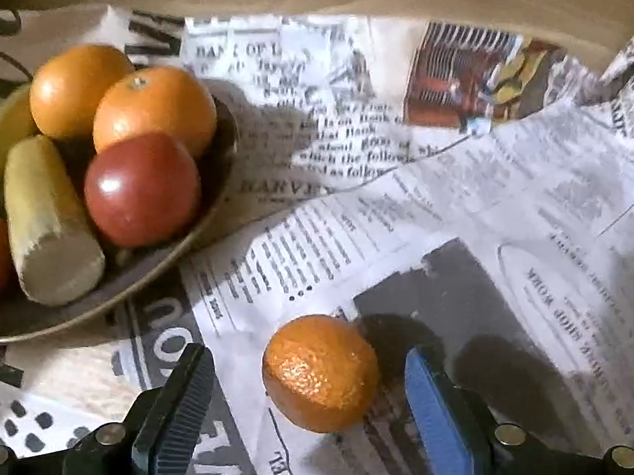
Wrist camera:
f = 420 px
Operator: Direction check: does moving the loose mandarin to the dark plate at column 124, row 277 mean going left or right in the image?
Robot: left
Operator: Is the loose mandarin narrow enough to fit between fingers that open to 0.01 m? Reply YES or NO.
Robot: NO
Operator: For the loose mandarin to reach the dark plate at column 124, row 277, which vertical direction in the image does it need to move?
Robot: up
